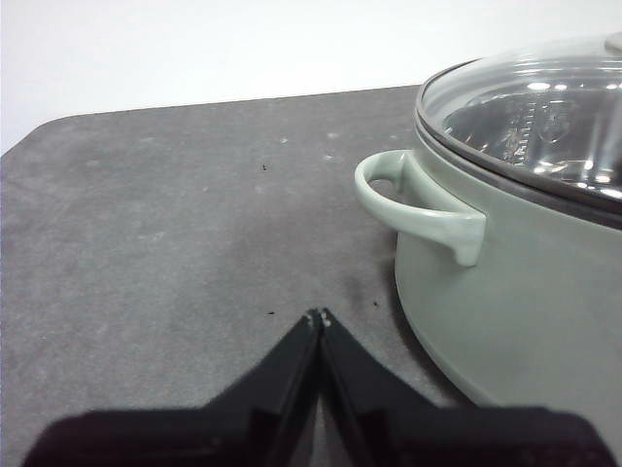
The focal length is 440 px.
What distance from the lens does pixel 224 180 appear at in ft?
1.58

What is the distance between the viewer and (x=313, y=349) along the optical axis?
4.32 inches

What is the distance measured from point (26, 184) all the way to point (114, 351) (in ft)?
1.04

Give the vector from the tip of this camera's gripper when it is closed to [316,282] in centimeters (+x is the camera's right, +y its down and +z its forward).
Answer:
(-0.1, 0.9, 19.6)

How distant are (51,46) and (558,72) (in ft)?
2.25

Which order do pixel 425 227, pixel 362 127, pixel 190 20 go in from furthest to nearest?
pixel 190 20
pixel 362 127
pixel 425 227

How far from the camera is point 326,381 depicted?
4.18 inches

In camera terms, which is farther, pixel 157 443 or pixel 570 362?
pixel 570 362

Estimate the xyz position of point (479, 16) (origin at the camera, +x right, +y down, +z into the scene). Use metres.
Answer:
(0.259, -0.350, 0.712)

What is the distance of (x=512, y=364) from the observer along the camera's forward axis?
191 millimetres

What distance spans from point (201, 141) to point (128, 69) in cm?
22.0

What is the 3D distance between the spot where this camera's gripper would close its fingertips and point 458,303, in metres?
0.10

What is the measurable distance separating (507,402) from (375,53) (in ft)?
2.10

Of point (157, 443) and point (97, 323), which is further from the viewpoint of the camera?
point (97, 323)

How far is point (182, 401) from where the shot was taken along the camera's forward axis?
0.25m

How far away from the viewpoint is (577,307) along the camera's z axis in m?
0.16

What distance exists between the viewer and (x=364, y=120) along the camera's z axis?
0.62 m

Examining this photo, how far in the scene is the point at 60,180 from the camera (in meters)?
0.50

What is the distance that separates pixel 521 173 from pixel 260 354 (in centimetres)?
18.6

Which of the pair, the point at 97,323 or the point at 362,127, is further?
the point at 362,127

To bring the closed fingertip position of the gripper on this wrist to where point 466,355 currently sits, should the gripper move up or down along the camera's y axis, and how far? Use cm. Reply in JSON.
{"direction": "down", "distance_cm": 3.2}

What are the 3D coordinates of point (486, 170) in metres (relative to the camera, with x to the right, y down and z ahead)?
(0.065, -0.025, 0.172)

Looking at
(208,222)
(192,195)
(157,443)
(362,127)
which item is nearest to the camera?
(157,443)

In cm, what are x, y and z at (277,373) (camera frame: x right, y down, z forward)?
(-0.9, 2.9, 9.2)

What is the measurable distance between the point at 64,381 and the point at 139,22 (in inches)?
22.45

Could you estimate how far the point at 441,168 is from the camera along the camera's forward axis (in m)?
0.19

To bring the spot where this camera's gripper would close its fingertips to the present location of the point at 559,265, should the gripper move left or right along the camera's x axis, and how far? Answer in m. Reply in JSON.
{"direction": "right", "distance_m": 0.085}
